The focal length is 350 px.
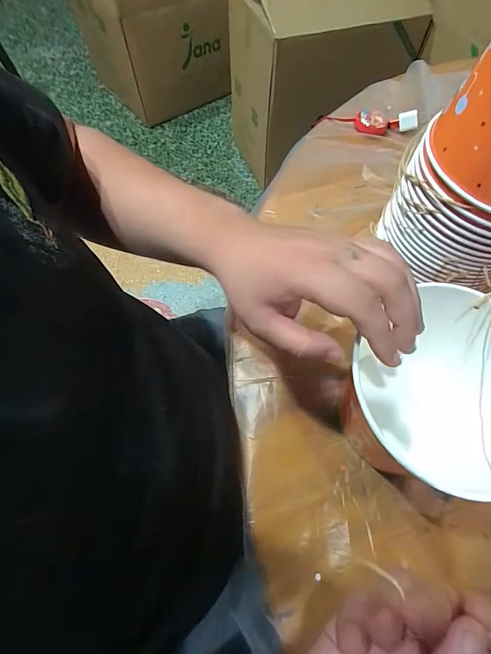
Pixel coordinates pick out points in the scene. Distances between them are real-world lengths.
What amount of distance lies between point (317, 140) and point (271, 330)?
45.5 centimetres

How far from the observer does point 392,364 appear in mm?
215

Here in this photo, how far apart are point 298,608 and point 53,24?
2.834m

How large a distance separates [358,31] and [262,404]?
1.208m

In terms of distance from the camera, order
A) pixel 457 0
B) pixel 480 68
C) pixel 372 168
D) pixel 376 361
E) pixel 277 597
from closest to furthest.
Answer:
pixel 480 68
pixel 277 597
pixel 376 361
pixel 372 168
pixel 457 0

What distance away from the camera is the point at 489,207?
28.1 cm

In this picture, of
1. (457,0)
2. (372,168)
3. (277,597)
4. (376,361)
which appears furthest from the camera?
(457,0)

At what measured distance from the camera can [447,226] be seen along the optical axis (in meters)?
0.322

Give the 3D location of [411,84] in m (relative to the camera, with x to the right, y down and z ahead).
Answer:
(0.327, -0.476, 0.617)

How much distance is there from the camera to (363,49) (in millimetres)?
1025

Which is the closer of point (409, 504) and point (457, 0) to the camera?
point (409, 504)

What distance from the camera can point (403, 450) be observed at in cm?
35.4

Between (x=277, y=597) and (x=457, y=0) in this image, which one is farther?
(x=457, y=0)

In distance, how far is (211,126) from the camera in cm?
171.3

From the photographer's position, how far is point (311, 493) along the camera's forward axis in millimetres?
345

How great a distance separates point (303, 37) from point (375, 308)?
3.864ft

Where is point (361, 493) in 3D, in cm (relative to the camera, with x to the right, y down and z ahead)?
(11.7, 16.2, 34.7)

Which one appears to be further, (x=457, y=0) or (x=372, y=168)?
(x=457, y=0)

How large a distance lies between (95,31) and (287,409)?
1740 millimetres

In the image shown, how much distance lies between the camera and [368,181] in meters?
0.510

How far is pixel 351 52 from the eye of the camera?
1041mm

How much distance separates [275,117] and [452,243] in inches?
52.49

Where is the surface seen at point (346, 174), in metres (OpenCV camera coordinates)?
(0.162, -0.240, 0.513)
